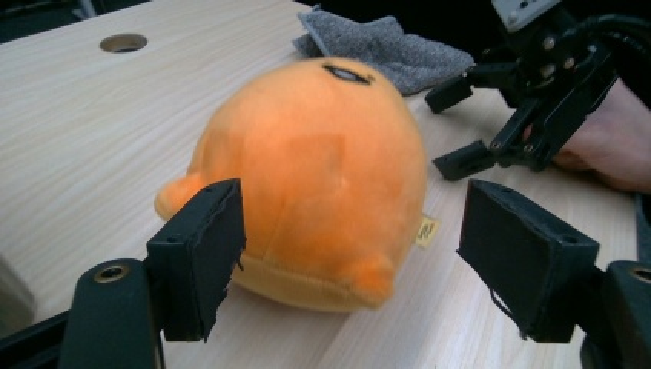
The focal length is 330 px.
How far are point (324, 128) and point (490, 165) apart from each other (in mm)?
160

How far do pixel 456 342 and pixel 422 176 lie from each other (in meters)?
0.096

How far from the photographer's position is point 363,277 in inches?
5.69

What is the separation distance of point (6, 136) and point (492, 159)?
1.228 ft

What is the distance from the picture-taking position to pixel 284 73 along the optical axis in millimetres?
165

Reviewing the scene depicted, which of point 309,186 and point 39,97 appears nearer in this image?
point 309,186

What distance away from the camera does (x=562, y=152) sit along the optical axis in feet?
0.910

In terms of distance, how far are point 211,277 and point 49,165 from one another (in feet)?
0.808

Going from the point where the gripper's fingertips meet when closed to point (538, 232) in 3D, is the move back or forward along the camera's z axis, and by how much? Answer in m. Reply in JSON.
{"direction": "back", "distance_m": 0.041}

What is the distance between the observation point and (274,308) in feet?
0.622

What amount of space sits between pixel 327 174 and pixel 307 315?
90 mm

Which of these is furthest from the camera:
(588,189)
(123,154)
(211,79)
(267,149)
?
(211,79)

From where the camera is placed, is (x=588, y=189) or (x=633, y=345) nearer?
(x=633, y=345)

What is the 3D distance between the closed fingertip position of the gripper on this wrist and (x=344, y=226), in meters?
0.034

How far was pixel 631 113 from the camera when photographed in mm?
247

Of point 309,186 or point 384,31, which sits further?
point 384,31

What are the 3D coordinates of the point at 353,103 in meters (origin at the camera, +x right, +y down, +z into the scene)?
(0.013, -0.038, 0.158)

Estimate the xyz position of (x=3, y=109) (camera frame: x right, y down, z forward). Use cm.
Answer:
(-27.4, -6.4, 28.2)

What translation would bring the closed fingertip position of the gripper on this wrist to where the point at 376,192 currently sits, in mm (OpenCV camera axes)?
(14, -4, 40)

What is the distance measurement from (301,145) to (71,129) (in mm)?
240

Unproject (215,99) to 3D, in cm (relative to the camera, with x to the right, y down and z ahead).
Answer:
(-10.6, -8.2, 32.0)

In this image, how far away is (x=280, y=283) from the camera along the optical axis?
153mm

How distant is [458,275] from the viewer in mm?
214

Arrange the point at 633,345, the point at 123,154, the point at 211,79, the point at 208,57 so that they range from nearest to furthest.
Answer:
the point at 633,345 → the point at 123,154 → the point at 211,79 → the point at 208,57

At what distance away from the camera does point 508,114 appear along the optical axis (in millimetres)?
351

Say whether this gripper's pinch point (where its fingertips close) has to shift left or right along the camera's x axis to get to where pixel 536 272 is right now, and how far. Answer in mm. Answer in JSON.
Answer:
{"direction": "right", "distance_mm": 36}

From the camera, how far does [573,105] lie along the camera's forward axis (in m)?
0.222
